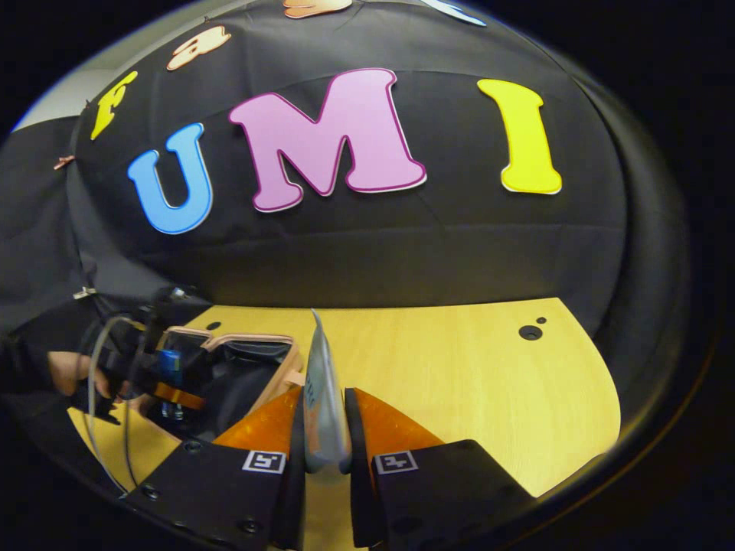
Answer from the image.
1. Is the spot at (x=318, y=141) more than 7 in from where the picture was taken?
yes
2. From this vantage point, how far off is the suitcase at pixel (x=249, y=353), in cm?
It's about 45 cm away.
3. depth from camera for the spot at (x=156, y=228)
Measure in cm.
Its depth is about 52 cm.
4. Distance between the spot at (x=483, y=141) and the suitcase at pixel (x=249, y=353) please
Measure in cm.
I get 68 cm.
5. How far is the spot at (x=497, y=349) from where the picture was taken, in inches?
The camera is 16 in from the spot at (x=497, y=349).
